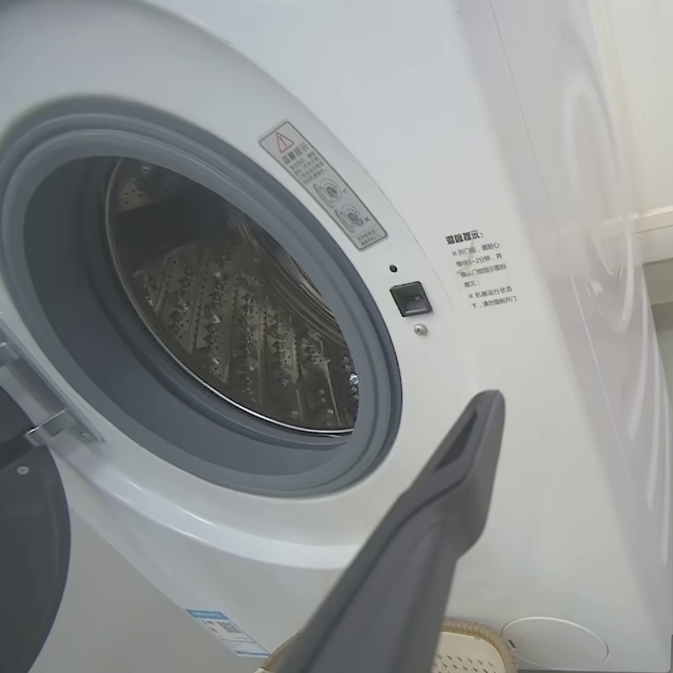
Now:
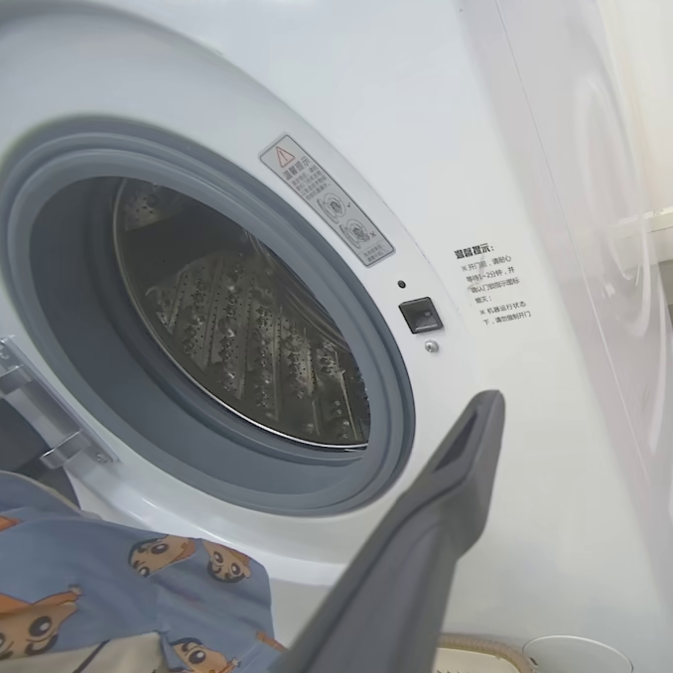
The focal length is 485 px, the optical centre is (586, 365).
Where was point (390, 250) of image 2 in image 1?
[383, 235]
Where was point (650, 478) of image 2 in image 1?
[628, 464]
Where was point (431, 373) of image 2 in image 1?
[419, 356]
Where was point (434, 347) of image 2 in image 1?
[422, 330]
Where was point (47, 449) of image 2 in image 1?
[31, 426]
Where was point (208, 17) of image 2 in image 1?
[217, 6]
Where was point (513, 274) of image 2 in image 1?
[501, 260]
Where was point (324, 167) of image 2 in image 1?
[321, 153]
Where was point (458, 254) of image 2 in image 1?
[449, 240]
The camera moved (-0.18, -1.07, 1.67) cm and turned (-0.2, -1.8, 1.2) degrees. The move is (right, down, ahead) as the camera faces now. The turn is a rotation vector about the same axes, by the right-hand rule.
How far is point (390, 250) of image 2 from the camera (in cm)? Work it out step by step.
Match in image 1: (383, 235)
Lens distortion: small
Without the rotation = (383, 235) rotated by (0.2, 1.8, -1.2) degrees = (398, 239)
Disparity in y = 239 - 250 = -11 px
Pixels from centre = 239 - 365 = -126 px
Depth = (focal length × move down - pixels from centre × move ahead) / disparity = (485 × (-1.07) - (-126) × 1.67) / (-11) = (-518.95 - (-210.42)) / (-11) = -308.53 / (-11) = 28.0 cm
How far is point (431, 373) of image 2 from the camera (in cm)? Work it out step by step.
Match in image 1: (419, 356)
Lens distortion: small
Without the rotation = (419, 356) rotated by (0.2, 1.8, -1.2) degrees = (436, 358)
Disparity in y = 358 - 373 = -15 px
Pixels from centre = 358 - 365 = -7 px
Depth = (focal length × move down - pixels from centre × move ahead) / disparity = (485 × (-1.07) - (-7) × 1.67) / (-15) = (-518.95 - (-11.69)) / (-15) = -507.26 / (-15) = 33.8 cm
